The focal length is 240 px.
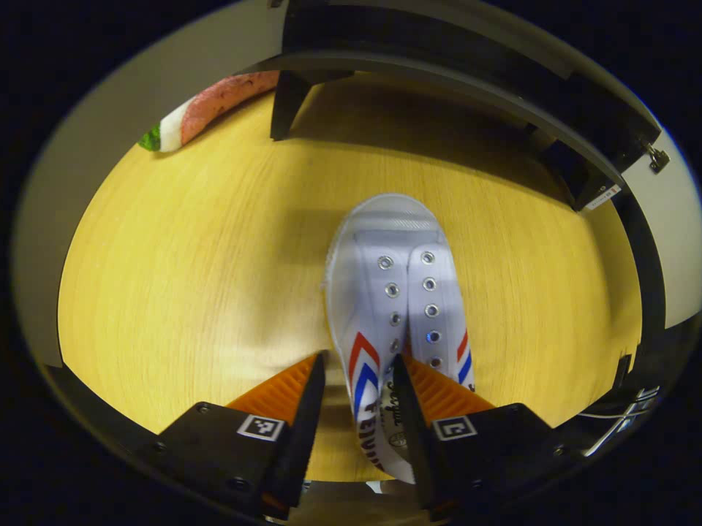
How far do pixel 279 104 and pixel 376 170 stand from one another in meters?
0.113

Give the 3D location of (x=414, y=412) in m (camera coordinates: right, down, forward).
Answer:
(0.026, 0.072, 0.077)

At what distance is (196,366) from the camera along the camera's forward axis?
0.133 metres

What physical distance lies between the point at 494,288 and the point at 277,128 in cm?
25.7

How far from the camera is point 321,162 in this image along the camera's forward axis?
194 millimetres

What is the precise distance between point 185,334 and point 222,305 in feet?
0.147

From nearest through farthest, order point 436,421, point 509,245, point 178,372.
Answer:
1. point 436,421
2. point 178,372
3. point 509,245

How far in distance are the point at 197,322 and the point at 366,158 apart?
21.6 centimetres

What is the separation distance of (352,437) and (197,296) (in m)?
0.168

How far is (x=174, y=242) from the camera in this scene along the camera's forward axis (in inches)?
6.22

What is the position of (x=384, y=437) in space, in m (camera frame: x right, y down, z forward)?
(0.020, 0.125, 0.108)

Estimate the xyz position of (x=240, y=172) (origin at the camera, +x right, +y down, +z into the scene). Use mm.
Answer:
(-101, -94, 183)

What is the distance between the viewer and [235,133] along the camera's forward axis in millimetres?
197

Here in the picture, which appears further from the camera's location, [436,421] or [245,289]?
[245,289]

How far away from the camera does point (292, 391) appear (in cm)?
9.5

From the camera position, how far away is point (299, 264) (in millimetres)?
165

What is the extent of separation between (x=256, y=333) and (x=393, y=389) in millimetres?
100

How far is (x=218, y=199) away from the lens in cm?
17.3

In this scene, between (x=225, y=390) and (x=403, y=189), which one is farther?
(x=403, y=189)

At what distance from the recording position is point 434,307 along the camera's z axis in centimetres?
13.8

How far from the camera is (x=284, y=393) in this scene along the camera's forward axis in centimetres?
9.2

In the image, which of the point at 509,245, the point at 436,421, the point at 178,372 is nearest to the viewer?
the point at 436,421

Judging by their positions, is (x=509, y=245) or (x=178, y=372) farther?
(x=509, y=245)
